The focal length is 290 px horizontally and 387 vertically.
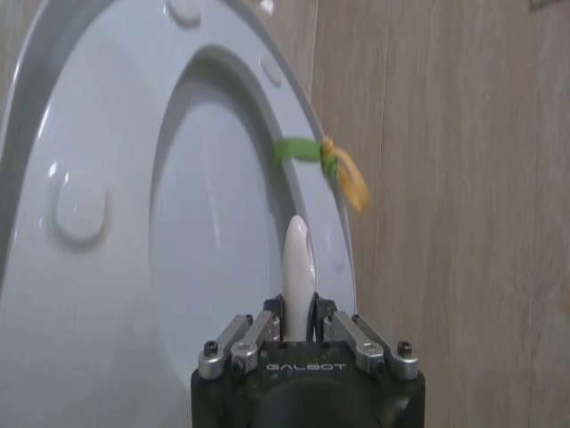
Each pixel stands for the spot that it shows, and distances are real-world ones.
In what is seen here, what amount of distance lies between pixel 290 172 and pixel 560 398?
20.44 inches

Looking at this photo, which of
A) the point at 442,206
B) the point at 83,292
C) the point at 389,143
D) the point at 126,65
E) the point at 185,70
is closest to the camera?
the point at 83,292

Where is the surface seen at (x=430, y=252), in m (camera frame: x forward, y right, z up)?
(0.627, 0.316, -0.062)

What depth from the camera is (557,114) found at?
51.1 cm

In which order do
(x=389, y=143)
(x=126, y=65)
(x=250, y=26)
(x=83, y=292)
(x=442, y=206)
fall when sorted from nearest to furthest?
1. (x=83, y=292)
2. (x=126, y=65)
3. (x=250, y=26)
4. (x=442, y=206)
5. (x=389, y=143)

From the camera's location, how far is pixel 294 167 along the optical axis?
394 millimetres

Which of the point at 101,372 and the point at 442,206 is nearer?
the point at 101,372

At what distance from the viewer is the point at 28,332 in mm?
172

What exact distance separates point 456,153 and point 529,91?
145 mm

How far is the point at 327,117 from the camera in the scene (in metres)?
0.876

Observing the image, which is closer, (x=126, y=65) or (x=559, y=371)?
(x=126, y=65)

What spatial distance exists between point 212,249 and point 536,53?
65.7cm

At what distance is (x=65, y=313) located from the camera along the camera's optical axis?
18.4cm

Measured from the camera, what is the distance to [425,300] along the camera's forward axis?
622 mm

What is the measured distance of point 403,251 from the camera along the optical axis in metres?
0.669

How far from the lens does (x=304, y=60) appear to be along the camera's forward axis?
0.896m

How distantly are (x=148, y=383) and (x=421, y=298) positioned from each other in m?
0.576

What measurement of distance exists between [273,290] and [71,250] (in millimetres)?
249

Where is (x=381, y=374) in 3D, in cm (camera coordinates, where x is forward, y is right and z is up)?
(12.9, 4.3, -5.4)

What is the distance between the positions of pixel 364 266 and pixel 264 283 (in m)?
0.412

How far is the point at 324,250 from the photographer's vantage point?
1.269 ft

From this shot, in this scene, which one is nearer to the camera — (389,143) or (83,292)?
(83,292)

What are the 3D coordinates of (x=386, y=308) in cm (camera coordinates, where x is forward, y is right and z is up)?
(67.8, 23.8, -16.6)
